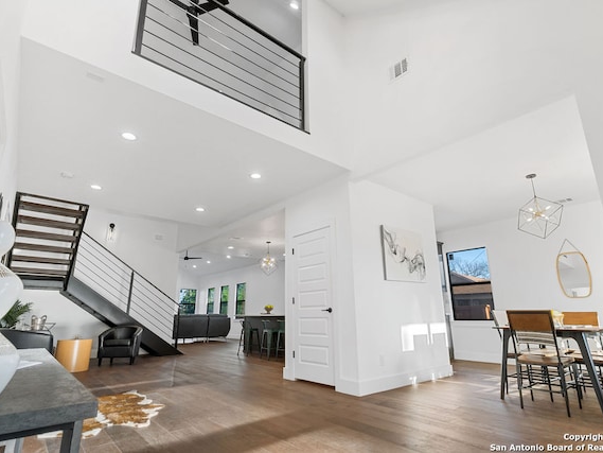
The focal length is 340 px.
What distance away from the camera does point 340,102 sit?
4778 millimetres

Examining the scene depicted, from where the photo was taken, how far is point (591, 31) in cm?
271

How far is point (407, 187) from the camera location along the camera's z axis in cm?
507

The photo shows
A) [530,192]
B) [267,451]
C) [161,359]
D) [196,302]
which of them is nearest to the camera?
[267,451]

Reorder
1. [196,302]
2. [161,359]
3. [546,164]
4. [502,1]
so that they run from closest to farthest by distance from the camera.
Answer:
[502,1], [546,164], [161,359], [196,302]

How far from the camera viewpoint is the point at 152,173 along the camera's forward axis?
15.2ft

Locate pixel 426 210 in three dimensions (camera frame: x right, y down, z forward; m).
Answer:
(2.14, -0.27, 5.83)

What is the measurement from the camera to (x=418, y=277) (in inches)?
203

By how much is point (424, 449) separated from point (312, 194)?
3.50 m

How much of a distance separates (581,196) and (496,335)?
2910mm

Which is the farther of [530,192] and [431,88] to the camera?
[530,192]

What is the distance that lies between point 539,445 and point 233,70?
7.45m

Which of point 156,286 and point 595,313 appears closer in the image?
point 595,313

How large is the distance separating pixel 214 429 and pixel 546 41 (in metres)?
4.27

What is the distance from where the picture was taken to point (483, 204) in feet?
19.6

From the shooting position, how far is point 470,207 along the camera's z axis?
6.14 meters

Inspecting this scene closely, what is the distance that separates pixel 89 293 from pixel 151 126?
14.1 feet

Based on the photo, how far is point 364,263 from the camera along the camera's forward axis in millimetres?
4440

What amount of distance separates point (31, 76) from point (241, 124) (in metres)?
1.80

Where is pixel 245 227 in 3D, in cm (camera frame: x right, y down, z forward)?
(-115, 2, 684)

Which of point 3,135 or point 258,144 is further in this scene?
point 258,144

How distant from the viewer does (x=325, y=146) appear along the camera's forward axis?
4.31 m

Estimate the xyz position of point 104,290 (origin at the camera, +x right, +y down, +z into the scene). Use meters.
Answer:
(-4.34, 1.40, 7.34)
